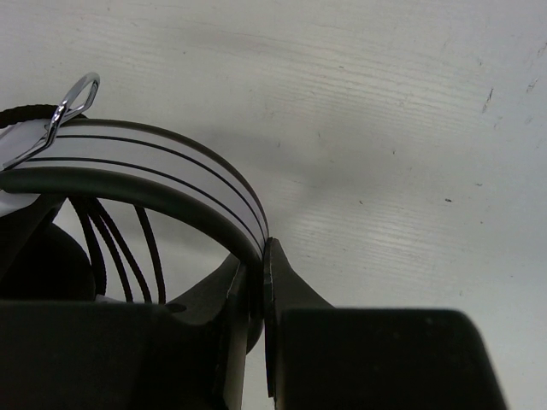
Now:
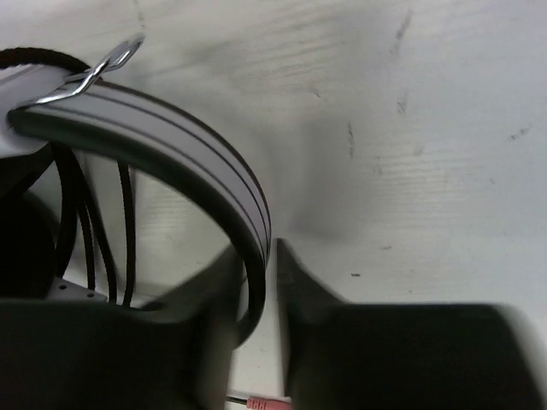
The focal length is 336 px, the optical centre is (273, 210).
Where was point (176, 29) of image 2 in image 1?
out of view
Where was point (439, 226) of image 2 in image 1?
[521, 176]
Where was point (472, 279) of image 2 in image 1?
[528, 222]
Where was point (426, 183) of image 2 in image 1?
[525, 143]
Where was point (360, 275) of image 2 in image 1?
[452, 200]
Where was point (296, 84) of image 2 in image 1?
[470, 51]
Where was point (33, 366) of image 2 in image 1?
on the gripper
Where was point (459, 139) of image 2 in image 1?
out of view
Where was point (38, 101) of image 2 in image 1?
moved
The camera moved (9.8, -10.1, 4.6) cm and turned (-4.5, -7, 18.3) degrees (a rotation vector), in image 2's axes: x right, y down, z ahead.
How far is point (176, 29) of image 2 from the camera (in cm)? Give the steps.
In image 1: out of view, so can't triangulate
Estimated depth ≈ 14.0 cm
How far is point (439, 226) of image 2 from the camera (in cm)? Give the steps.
In image 1: (521, 176)
Lens distortion: small
Corrected for the turn = (521, 176) rotated by (4.5, 7, -18.3) degrees = (565, 51)
Disparity in y = 51 - 226 = -175 px
Pixels from centre = 51 - 210 = -159 px
Depth = (focal length · move down - pixels from centre · move ahead) / disparity = (336 · (-10.1) - (-159) · 4.6) / (-175) = (-3393.6 - (-731.4)) / (-175) = -2662.2 / (-175) = 15.2 cm
